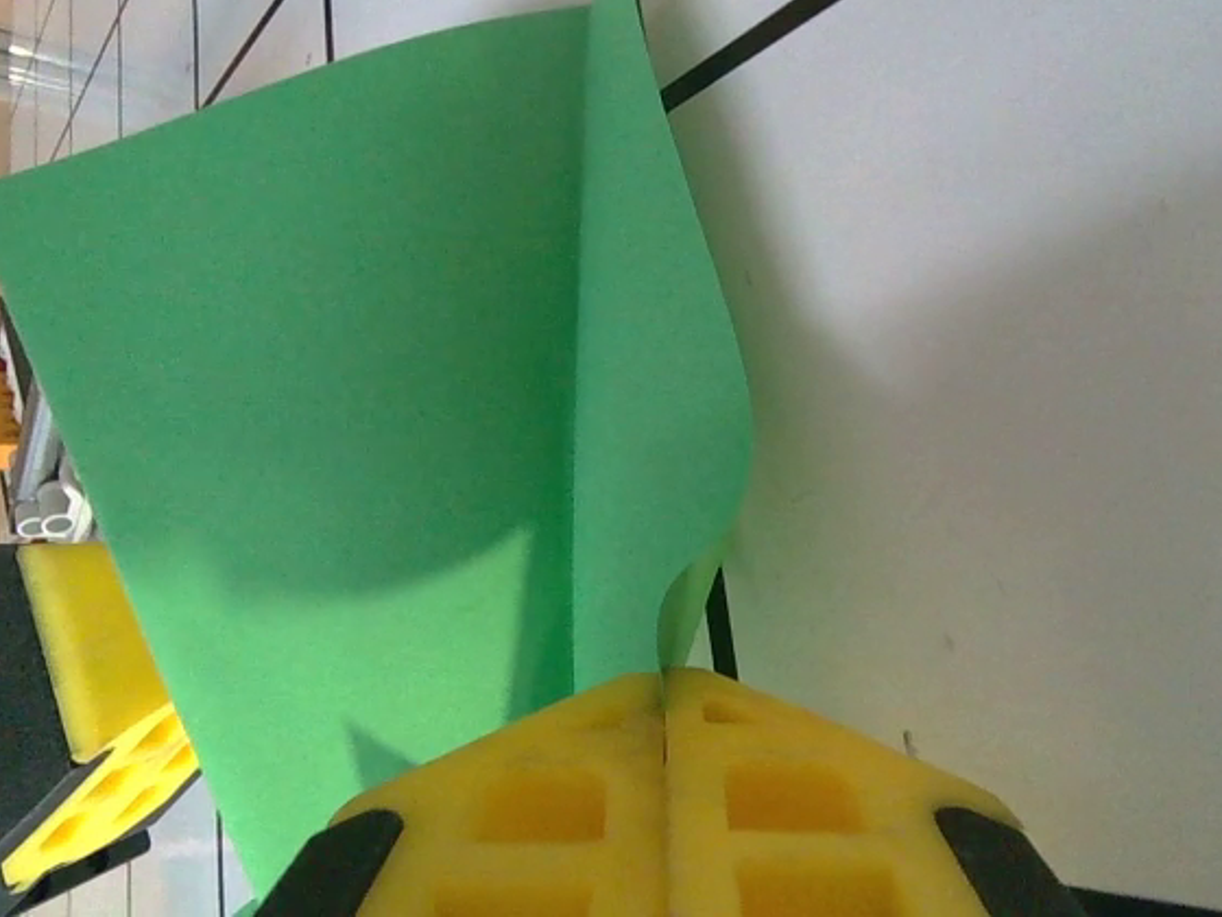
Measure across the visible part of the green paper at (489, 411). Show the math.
True size: about 8.2 cm
Endpoints: (109, 543), (730, 329)
Size in pixels = sqrt((730 - 109)^2 + (543 - 329)^2) = 657 px
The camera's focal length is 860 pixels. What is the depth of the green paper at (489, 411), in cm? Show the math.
Distance = focal length * true size / size in pixels = 860 * 8.2 / 657 = 10.7 cm
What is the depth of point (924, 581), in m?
0.091
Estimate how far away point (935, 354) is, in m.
0.091
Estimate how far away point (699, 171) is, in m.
0.117
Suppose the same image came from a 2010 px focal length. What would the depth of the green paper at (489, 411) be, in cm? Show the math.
Distance = focal length * true size / size in pixels = 2010 * 8.2 / 657 = 25.1 cm
